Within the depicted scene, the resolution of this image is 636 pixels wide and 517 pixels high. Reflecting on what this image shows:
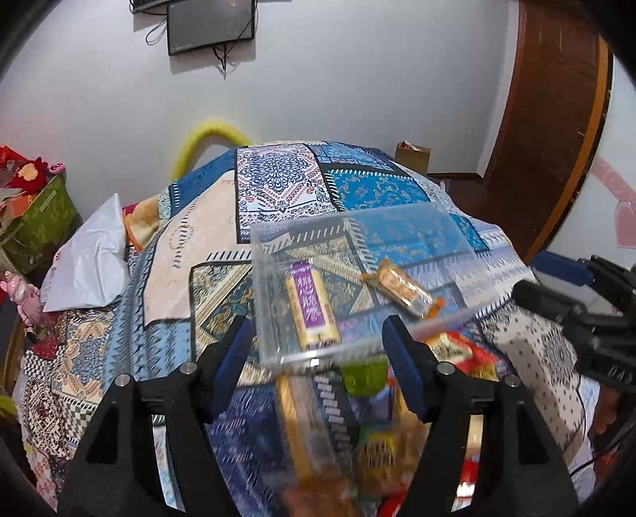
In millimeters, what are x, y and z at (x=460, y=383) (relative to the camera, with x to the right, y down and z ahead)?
(47, 42, 64)

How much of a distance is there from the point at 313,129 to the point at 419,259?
114.8 cm

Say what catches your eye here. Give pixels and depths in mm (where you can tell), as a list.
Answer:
- long gold bar (306, 430): 166 mm
- green storage box (39, 223)
- white pillow (91, 263)
- orange wrapped cracker pack (403, 288): 281 mm
- clear plastic box (274, 247)
- cardboard box (413, 157): 1192 mm

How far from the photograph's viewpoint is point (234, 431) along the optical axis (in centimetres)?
19.2

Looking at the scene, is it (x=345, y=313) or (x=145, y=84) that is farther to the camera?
(x=145, y=84)

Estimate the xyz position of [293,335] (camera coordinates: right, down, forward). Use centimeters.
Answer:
(-2.9, 8.7, 25.9)

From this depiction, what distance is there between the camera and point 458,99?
1260mm

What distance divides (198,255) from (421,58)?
157.7 cm

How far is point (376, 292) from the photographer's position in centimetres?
30.6

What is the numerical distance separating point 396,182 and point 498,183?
1.82 metres

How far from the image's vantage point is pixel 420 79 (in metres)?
1.11

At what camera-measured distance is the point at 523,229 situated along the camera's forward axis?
1.41 metres

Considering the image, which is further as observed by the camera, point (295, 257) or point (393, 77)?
point (393, 77)

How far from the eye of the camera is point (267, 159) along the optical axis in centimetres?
47.0

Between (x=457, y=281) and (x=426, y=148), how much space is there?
1.17 metres

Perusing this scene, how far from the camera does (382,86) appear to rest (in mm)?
1116

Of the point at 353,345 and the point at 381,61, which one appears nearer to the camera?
the point at 353,345

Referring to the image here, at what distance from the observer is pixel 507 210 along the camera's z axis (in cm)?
157.3
